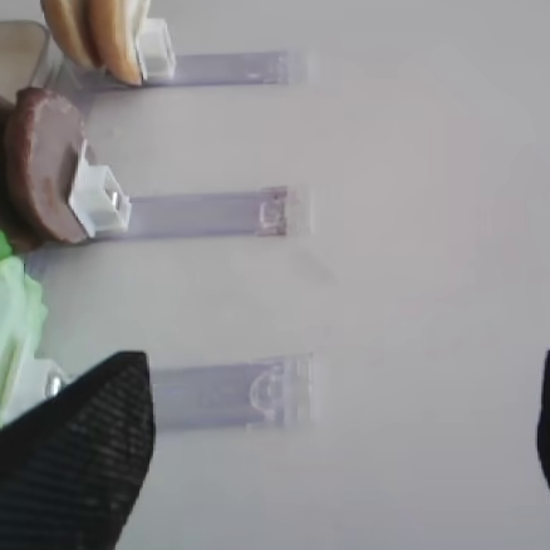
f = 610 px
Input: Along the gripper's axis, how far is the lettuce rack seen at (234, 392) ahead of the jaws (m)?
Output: That'd be 0.177 meters.
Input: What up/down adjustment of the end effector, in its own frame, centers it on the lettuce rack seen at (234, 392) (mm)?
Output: Move the gripper 118 millimeters down.
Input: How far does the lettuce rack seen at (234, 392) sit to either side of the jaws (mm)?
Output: 60 millimeters to the left or so.
